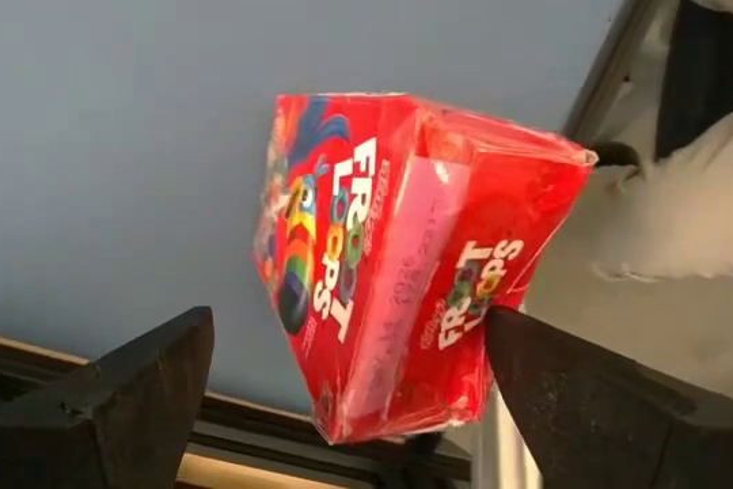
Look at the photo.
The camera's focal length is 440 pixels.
From the fingertips, the distance to the small red cardboard cereal box at (407,258) comes to 3.1 cm.
